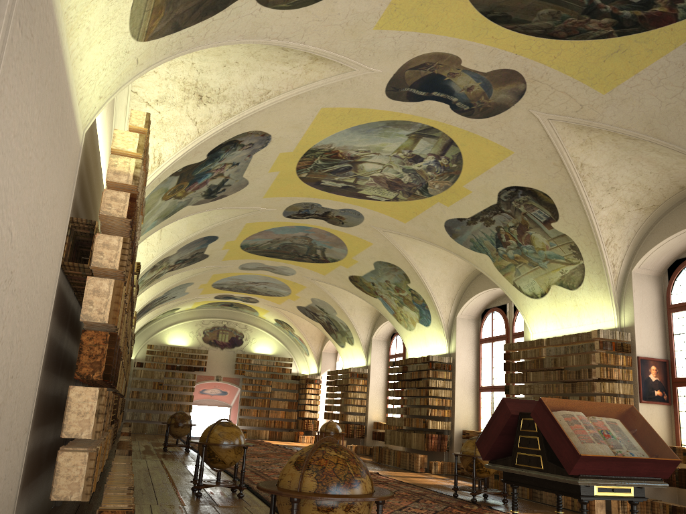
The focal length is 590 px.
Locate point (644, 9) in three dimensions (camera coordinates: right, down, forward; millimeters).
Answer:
(4198, -3608, 8262)

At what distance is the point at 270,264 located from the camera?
24.4 metres

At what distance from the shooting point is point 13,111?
10.4ft

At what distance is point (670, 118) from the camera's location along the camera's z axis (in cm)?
991

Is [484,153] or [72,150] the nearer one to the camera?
[72,150]

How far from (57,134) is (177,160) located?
603cm

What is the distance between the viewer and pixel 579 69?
969cm

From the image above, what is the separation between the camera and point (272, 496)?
573 cm

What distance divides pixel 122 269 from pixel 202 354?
29863mm

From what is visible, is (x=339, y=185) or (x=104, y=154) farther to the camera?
(x=339, y=185)

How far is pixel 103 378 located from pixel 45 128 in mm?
2794

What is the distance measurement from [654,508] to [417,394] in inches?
374

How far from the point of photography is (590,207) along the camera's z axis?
1273 centimetres

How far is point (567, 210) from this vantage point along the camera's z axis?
520 inches

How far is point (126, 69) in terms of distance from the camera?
602 centimetres

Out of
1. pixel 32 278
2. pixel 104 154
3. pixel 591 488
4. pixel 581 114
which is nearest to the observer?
pixel 32 278

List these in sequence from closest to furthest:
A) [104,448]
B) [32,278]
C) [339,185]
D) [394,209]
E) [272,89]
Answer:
[32,278], [104,448], [272,89], [339,185], [394,209]

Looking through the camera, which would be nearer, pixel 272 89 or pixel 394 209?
pixel 272 89

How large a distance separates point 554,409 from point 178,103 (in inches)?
292

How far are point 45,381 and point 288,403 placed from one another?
2960 centimetres

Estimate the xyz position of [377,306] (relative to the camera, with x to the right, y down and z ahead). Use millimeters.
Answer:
(1409, 1526, 24255)

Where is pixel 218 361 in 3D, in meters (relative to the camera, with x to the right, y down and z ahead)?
(-7.40, 5.47, 35.19)

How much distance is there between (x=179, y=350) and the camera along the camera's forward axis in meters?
33.8
